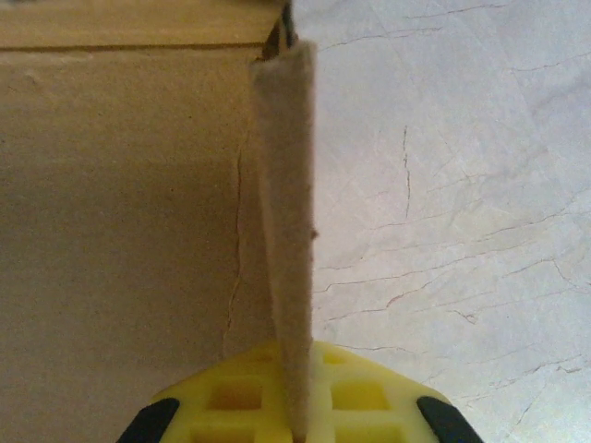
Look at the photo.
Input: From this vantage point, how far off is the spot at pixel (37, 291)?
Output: 12.3 cm from the camera.
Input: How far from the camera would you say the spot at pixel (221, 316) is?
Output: The depth is 13.7 cm.
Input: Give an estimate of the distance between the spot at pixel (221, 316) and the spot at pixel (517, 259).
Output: Roughly 17.2 cm.
